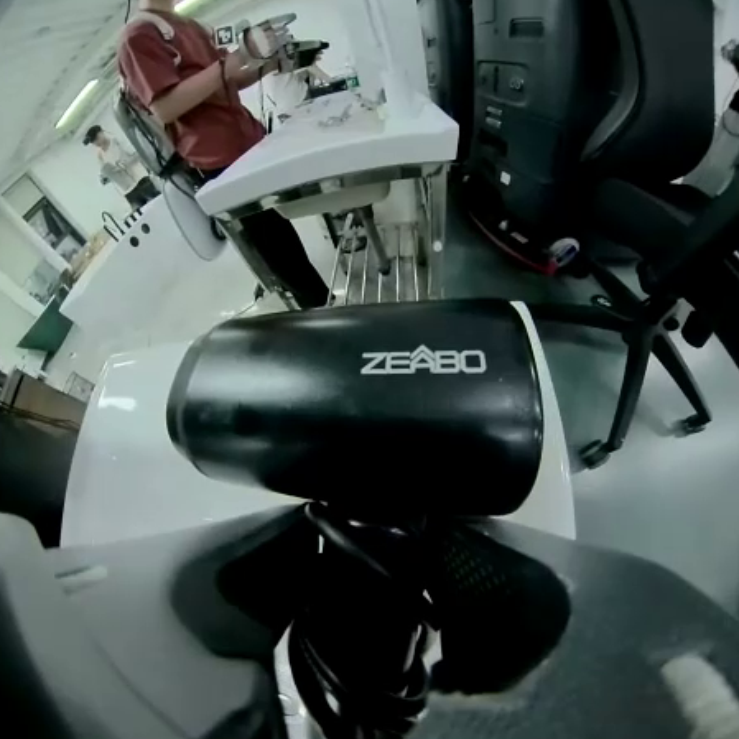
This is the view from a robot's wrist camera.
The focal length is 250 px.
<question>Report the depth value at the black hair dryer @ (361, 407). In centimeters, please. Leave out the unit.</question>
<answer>7.1</answer>
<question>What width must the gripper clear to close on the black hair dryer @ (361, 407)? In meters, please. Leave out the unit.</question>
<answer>0.067</answer>
